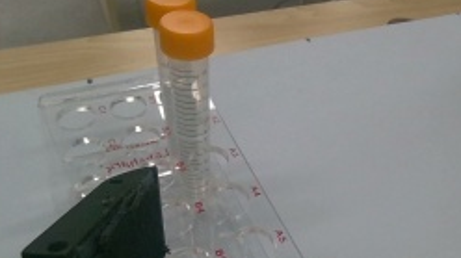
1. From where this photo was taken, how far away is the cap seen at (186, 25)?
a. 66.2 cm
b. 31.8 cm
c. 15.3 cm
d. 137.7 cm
c.
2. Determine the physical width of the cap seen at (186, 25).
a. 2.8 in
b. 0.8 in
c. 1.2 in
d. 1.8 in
b.
